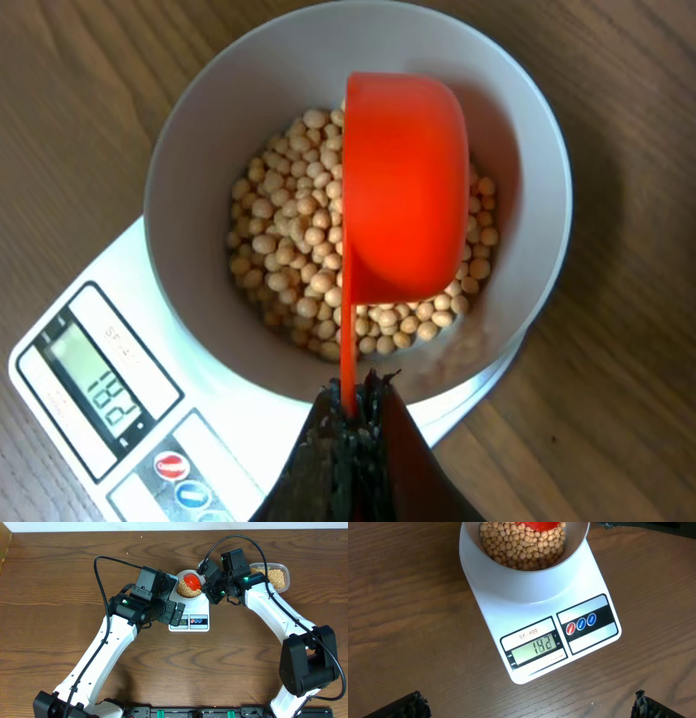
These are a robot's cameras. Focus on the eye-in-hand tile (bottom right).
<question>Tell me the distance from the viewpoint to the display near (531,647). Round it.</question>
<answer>Along the camera's viewing axis, the display near (531,647) is 0.26 m out.</answer>
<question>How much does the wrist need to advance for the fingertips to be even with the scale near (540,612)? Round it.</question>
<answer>The approach-axis offset between the TCP and the scale near (540,612) is 0.17 m.</answer>
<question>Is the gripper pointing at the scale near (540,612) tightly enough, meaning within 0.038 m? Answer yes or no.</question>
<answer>yes</answer>
